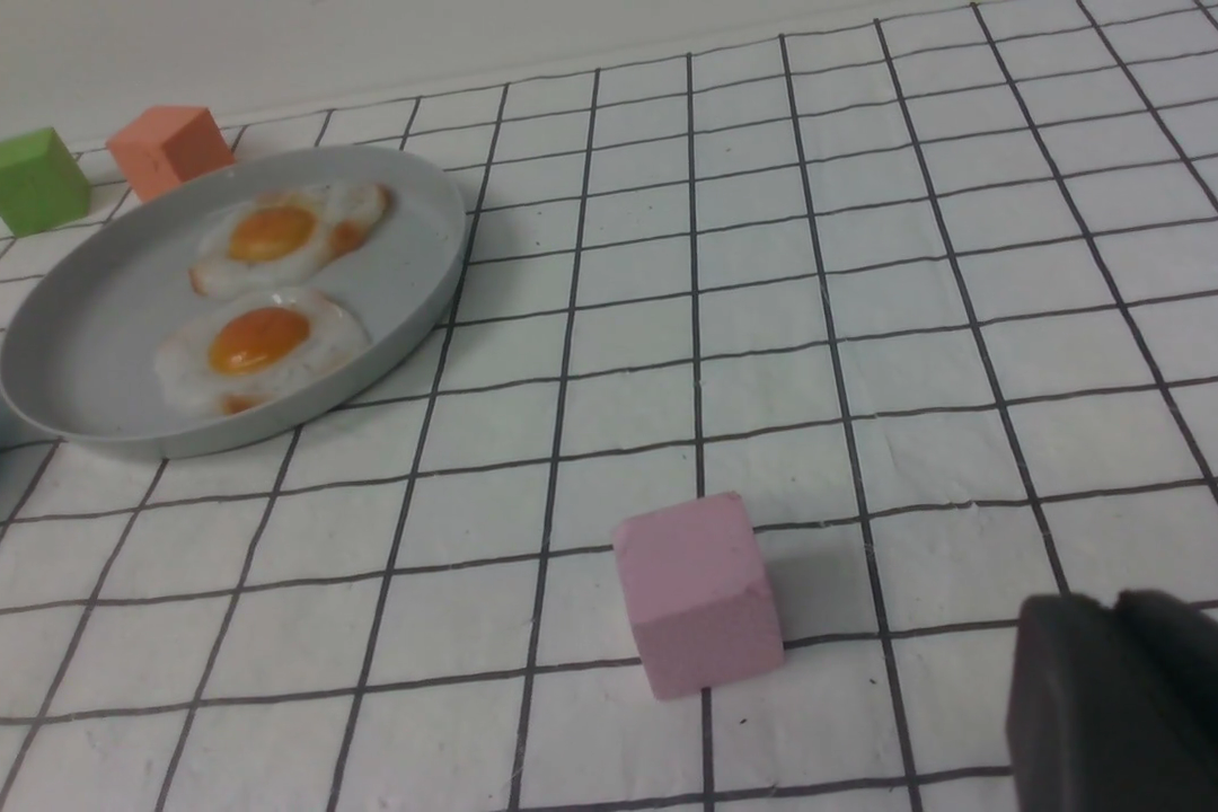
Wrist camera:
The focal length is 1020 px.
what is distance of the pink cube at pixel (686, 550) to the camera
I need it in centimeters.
25.2 cm
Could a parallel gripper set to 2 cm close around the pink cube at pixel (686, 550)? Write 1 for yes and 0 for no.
0
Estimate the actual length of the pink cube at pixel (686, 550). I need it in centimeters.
4.7 cm
